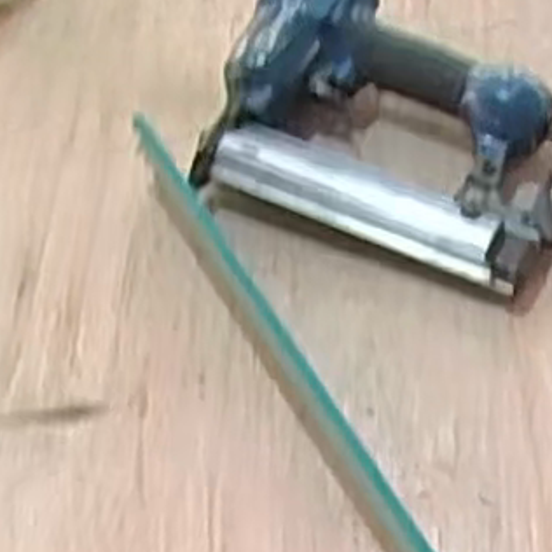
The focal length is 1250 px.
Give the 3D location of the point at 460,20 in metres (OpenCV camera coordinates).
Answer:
(0.121, -0.168, 0.807)

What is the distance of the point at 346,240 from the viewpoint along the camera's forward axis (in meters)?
0.692

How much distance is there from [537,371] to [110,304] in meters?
0.241

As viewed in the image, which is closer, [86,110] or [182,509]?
[182,509]

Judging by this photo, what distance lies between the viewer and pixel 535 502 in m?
0.599

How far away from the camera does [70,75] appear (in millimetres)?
838

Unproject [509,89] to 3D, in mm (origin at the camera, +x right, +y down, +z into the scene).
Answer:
(132, -105, 696)

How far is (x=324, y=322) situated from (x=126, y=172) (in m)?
0.177

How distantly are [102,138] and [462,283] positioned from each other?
26.8cm

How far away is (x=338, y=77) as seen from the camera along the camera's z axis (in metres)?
0.735

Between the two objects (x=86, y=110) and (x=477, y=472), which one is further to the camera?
(x=86, y=110)

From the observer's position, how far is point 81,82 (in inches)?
32.83

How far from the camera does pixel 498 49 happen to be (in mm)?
783

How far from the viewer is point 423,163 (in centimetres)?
74.6

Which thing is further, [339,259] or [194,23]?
[194,23]

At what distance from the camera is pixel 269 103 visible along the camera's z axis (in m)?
0.733

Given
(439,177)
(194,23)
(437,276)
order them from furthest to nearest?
1. (194,23)
2. (439,177)
3. (437,276)

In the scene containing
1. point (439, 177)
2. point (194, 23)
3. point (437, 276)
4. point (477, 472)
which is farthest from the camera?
point (194, 23)

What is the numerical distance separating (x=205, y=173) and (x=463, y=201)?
150mm

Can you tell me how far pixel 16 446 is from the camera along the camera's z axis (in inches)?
26.29

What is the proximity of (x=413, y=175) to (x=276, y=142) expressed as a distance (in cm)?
9.0

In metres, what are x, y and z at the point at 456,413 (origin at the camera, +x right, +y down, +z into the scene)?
(0.091, 0.069, 0.633)

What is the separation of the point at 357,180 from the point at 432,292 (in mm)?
75
